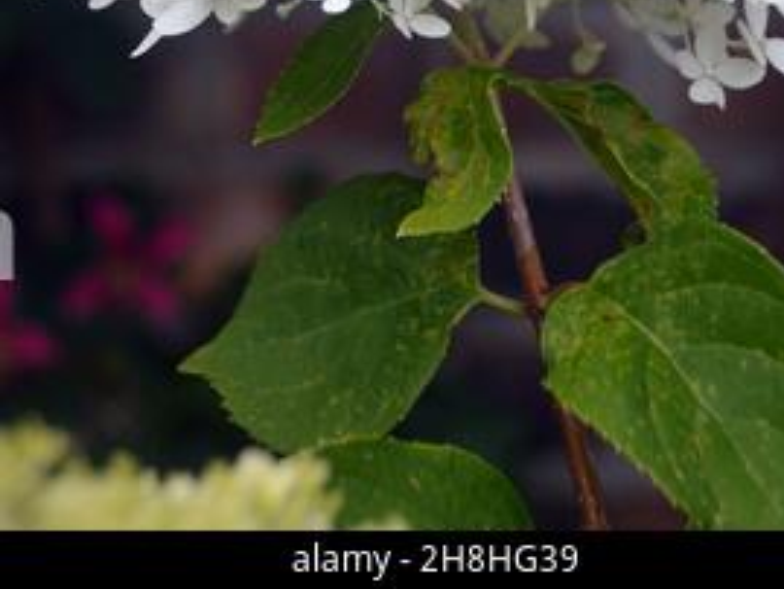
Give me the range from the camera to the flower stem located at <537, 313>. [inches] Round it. About 35 inches.
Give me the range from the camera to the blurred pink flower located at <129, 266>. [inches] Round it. About 56 inches.
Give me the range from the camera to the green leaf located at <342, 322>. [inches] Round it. About 35 inches.
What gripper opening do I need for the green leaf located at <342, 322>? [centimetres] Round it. Approximately 5 centimetres.
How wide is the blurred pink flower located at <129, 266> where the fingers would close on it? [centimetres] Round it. Probably around 4 centimetres.
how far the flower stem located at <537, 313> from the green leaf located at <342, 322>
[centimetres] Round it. I get 5 centimetres.
